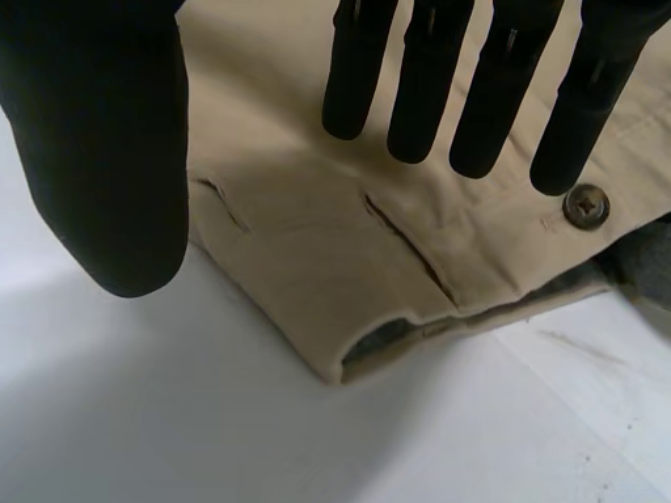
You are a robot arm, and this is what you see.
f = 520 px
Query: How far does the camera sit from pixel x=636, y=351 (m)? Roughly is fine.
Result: 0.21m.
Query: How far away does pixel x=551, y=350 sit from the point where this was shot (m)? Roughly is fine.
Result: Close to 0.19m.
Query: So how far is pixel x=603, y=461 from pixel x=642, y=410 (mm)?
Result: That's roughly 38mm.
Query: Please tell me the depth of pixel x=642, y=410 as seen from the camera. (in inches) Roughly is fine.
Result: 7in or so.
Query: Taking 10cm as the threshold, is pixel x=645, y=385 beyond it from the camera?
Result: yep
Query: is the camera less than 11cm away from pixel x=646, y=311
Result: nope
